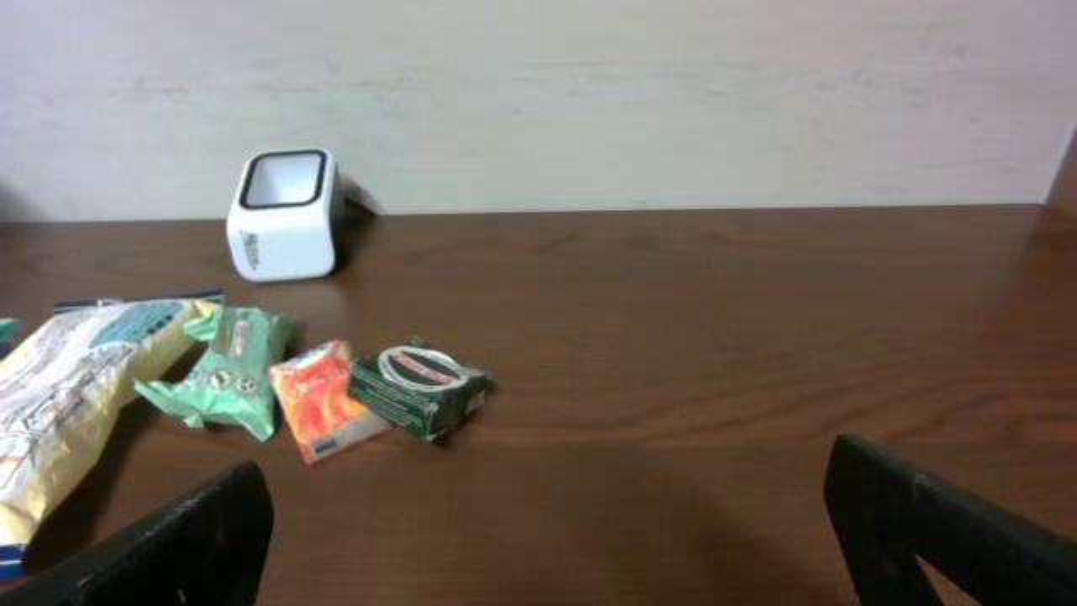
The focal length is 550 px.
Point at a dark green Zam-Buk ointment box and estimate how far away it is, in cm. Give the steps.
Location: (421, 388)
Endpoints: (362, 359), (468, 413)
Apparent span = sqrt((468 - 362)**2 + (413 - 359)**2) = 119 px
Physical span ~ 7.1 cm
Distance = focal length * physical span / apparent span = 550 * 7.1 / 119 = 32.8 cm
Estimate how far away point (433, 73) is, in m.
0.54
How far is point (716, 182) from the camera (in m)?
0.60
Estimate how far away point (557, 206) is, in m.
0.62
